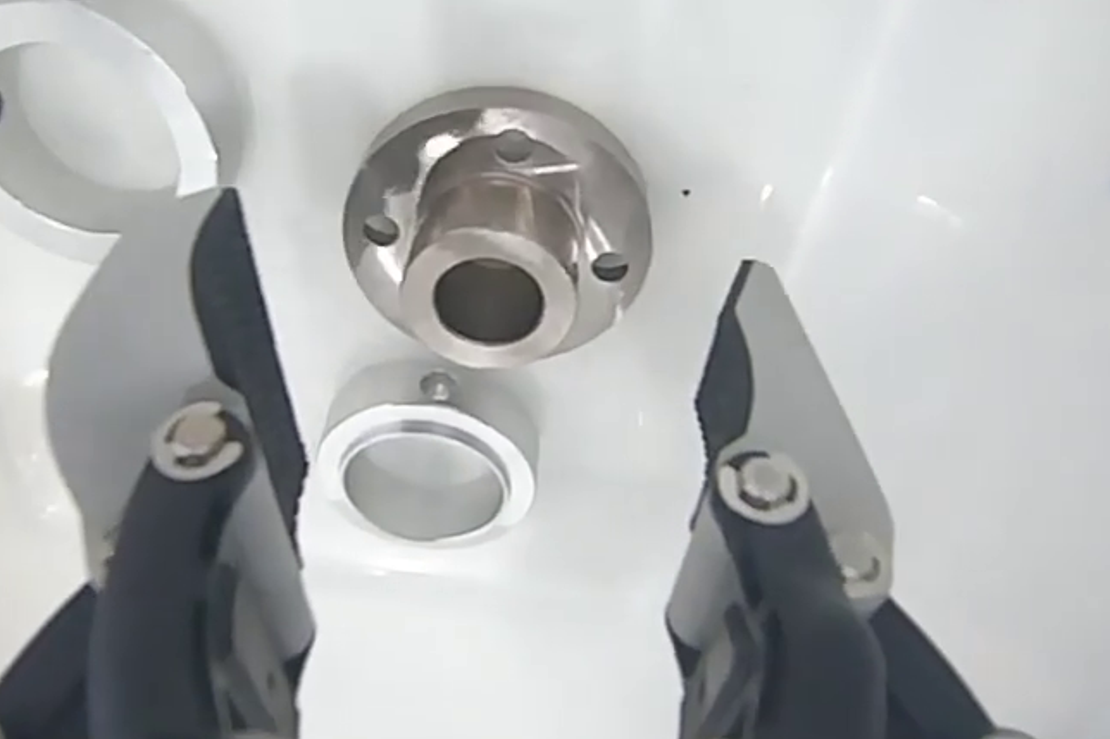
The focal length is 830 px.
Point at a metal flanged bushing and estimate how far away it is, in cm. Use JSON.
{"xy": [497, 226], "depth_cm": 12.9}
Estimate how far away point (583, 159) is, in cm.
13.5
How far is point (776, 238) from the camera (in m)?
0.152
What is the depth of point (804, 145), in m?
0.141
